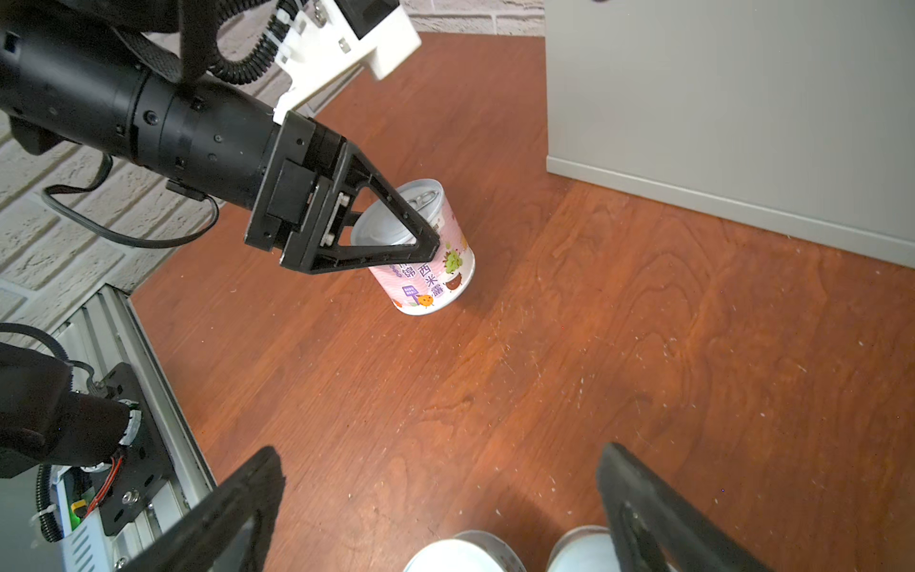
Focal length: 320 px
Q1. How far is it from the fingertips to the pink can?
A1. around 135mm

